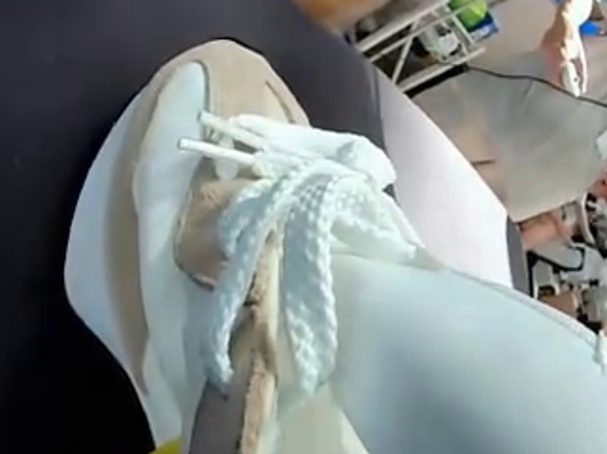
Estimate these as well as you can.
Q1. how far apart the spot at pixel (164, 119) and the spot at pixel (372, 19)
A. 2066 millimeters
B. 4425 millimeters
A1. A

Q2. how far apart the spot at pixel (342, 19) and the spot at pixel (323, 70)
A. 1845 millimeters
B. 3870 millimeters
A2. A

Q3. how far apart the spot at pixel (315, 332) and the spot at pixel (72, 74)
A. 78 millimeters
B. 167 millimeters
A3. B

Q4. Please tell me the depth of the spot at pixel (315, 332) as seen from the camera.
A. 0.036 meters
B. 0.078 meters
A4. B

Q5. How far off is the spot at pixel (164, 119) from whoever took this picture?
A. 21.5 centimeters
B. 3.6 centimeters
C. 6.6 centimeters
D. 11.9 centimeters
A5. D

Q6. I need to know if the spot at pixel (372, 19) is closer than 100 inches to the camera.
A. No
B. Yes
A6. B

